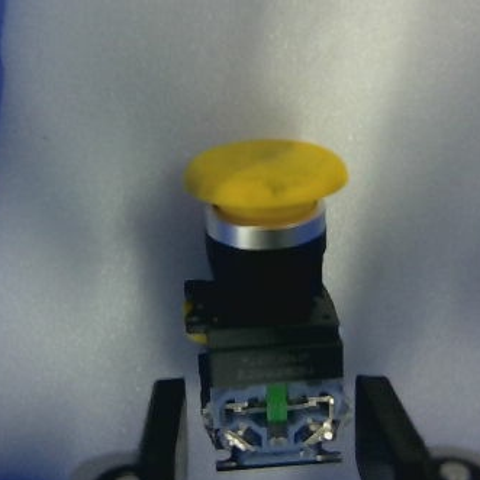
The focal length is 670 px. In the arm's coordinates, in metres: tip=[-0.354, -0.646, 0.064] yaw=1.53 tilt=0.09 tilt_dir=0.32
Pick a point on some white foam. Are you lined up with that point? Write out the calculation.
White foam: pixel (444, 6)
Going straight down, the gripper lands at: (269, 411)
Offset right in the picture ≈ 0.049 m
Offset up in the picture ≈ 0.096 m
Picture right, in the arm's axes = (cos(yaw), sin(yaw)) = (cos(1.53), sin(1.53)) = (0.041, 0.999)
Picture up, in the arm's axes = (-sin(yaw), cos(yaw)) = (-0.999, 0.041)
Move = offset right · picture right + offset up · picture up = 0.049 · (0.041, 0.999) + 0.096 · (-0.999, 0.041) = (-0.094, 0.053) m
New position = tip + move = (-0.354, -0.646) + (-0.094, 0.053) = (-0.448, -0.593) m
Distance to move = √((-0.094)² + 0.053²) = 0.108 m
Lined up (within 0.02 m)? 0.108 ≥ 0.02, so no
